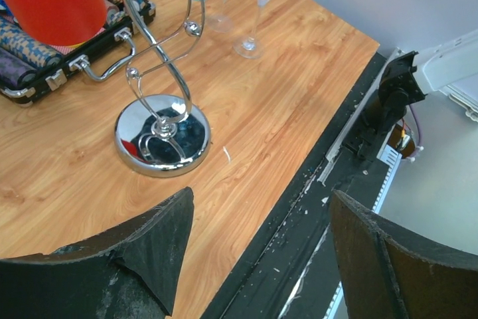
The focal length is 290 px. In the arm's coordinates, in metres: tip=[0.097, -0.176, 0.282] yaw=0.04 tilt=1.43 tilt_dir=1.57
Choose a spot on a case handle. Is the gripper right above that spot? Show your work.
Case handle: at (79, 63)
Going straight down, the gripper lands at: (209, 276)
Offset right in the image ≈ -0.234 m
Offset up in the image ≈ 0.297 m
Image right, in the arm's axes = (cos(yaw), sin(yaw)) = (cos(0.04), sin(0.04)) = (0.999, 0.040)
Image up, in the arm's axes = (-sin(yaw), cos(yaw)) = (-0.040, 0.999)
Move = offset right × image right + offset up × image up = -0.234 × (0.999, 0.040) + 0.297 × (-0.040, 0.999) = (-0.246, 0.287) m
Target = tip + move = (0.097, -0.176) + (-0.246, 0.287) = (-0.149, 0.111) m
Length of the move = √((-0.246)² + 0.287²) = 0.378 m
Lined up (within 0.02 m)? 0.378 ≥ 0.02, so no
